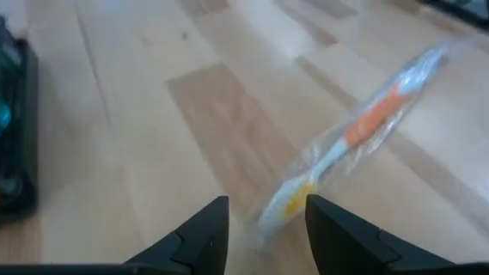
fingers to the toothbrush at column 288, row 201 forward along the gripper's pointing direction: 1 in
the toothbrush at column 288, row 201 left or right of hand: right
